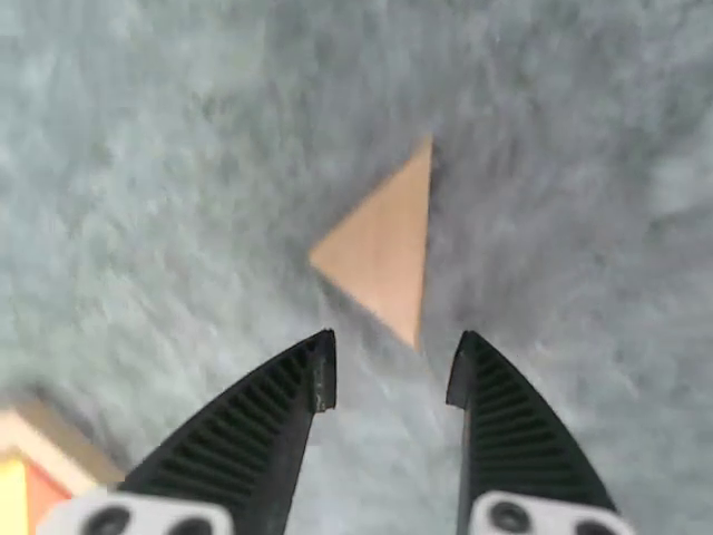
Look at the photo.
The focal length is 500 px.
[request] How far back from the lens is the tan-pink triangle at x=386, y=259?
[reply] Estimated at 116 mm.
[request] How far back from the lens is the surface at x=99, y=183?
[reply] Estimated at 115 mm.
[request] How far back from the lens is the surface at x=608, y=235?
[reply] Estimated at 111 mm.
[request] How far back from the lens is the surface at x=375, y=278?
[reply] Estimated at 119 mm.
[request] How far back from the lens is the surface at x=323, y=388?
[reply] Estimated at 112 mm.
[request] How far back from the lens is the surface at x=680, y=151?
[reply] Estimated at 103 mm.
